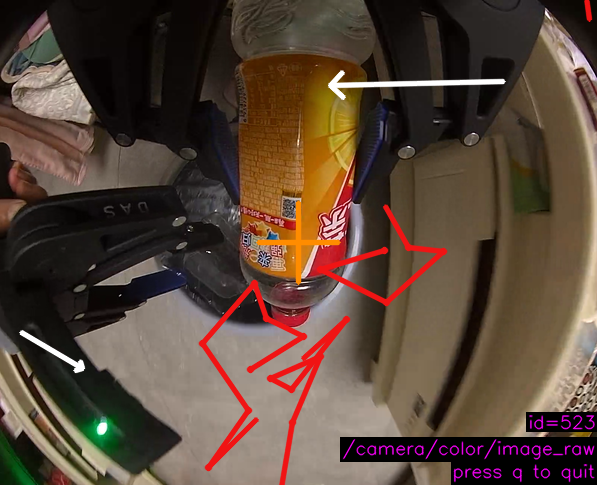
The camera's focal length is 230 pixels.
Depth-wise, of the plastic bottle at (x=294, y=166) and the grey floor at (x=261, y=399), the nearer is the plastic bottle.
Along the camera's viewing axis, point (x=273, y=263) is 10.8cm out.
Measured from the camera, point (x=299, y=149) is 8.2cm away.
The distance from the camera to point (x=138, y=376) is 31.8cm.
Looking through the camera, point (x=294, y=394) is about 32.6cm away.
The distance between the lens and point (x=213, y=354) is 31.1cm.
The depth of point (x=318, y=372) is 32.2cm.
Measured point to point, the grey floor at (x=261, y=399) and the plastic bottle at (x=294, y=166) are 38.6cm apart.
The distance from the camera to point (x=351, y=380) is 32.7cm.
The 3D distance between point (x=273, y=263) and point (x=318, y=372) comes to 29.1cm.
